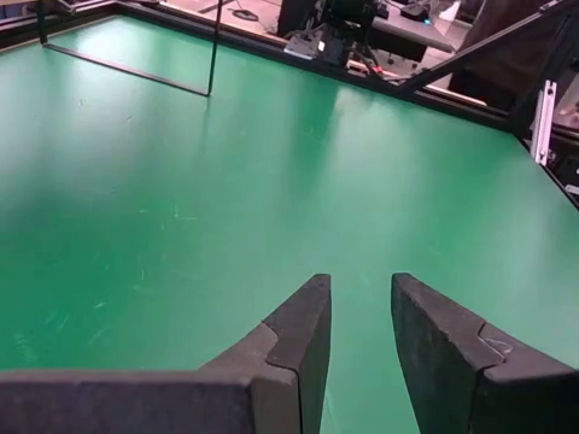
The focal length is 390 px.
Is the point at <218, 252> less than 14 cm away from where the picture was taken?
Nope
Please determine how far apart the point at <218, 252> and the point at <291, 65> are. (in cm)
49.3 cm
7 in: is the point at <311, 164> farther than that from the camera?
Yep
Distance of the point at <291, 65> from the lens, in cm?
67.8 cm
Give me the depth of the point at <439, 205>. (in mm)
405 mm
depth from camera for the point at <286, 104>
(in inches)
20.9 in
